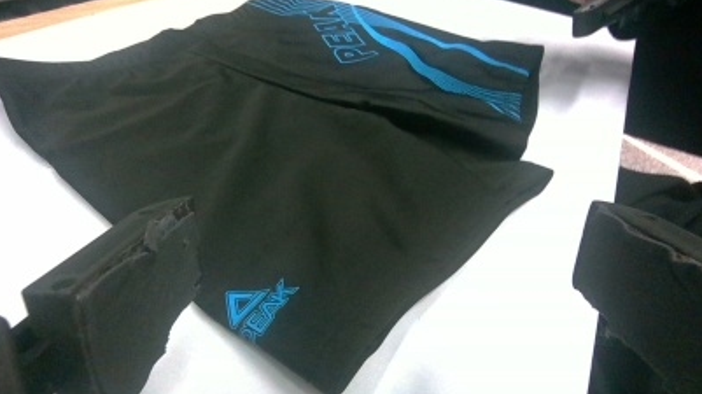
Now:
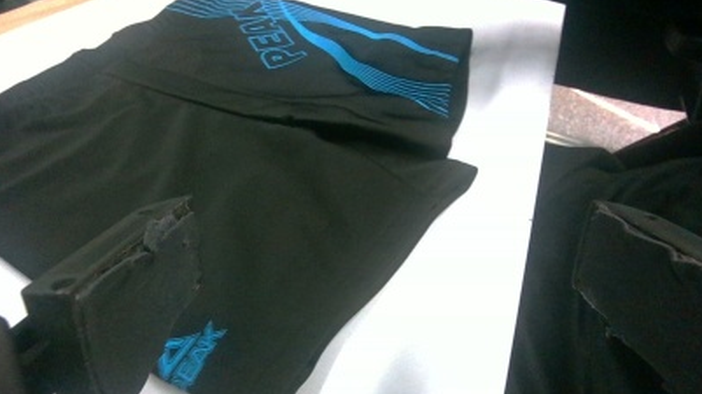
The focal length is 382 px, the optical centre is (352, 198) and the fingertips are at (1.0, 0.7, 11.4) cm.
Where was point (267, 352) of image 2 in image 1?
[339, 315]
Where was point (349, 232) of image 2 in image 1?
[421, 215]
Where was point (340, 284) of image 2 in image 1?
[413, 262]
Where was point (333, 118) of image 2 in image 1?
[408, 107]
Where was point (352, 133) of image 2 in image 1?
[426, 124]
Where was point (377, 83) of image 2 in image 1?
[448, 85]
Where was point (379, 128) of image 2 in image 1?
[453, 121]
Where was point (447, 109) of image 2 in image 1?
[519, 115]
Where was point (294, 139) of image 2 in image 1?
[368, 124]
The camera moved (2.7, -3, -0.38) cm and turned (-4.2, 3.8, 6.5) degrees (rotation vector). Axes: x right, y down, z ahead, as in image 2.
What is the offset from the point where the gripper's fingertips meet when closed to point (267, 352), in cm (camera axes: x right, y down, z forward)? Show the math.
Match in image 1: (339, 315)
Lens distortion: small
Corrected for the turn = (339, 315) rotated by (4.2, -3.8, -6.5) degrees = (326, 287)
Disparity in y = 287 - 352 = -65 px
Pixels from centre = 287 - 198 = 89 px
Depth = (focal length × move down - pixels from centre × move ahead) / disparity = (382 × (-3) - 89 × (-0.38)) / (-65) = (-1146 - (-33.82)) / (-65) = -1112.18 / (-65) = 17.1 cm
Right of the camera = (x - centre x) × depth / focal length = (267 - 352) × 17.1 / 382 = -3.8 cm
Down from the camera = (y - centre y) × depth / focal length = (352 - 198) × 17.1 / 382 = 6.9 cm
Offset = (right, down, depth) - fingertips = (-3.8, 6.9, 17.1) - (1.0, 0.7, 11.4) = (-4.8, 6.2, 5.7) cm
Between the fingers? no
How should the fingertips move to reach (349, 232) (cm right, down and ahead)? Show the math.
Match in image 1: (421, 215)
Lens distortion: small
Corrected for the turn = (421, 215) rotated by (4.2, -3.8, -6.5) degrees = (395, 181)
Disparity in y = 181 - 232 = -51 px
Pixels from centre = 181 - 198 = -17 px
Depth = (focal length × move down - pixels from centre × move ahead) / disparity = (382 × (-3) - (-17) × (-0.38)) / (-51) = (-1146 - 6.46) / (-51) = -1152.46 / (-51) = 22.6 cm
Right of the camera = (x - centre x) × depth / focal length = (349 - 352) × 22.6 / 382 = -0.2 cm
Down from the camera = (y - centre y) × depth / focal length = (232 - 198) × 22.6 / 382 = 2.0 cm
Offset = (right, down, depth) - fingertips = (-0.2, 2.0, 22.6) - (1.0, 0.7, 11.4) = (-1.2, 1.3, 11.2) cm
Between the fingers? no
